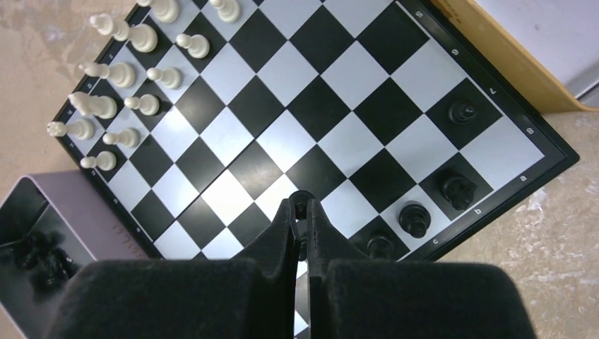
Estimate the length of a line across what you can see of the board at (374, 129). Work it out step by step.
True size ≈ 32.5 cm
Opposite edges: (96, 129), (552, 129)
Size in pixels = 552 − 96 = 456 px
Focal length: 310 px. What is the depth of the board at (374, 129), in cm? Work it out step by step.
Distance from the camera = focal length × true size / size in pixels = 310 × 32.5 / 456 = 22.1 cm
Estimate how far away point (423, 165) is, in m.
0.192
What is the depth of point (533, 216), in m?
0.195
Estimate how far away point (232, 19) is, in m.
0.211
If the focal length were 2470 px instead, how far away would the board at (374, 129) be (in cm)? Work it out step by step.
Distance from the camera = focal length × true size / size in pixels = 2470 × 32.5 / 456 = 176.0 cm
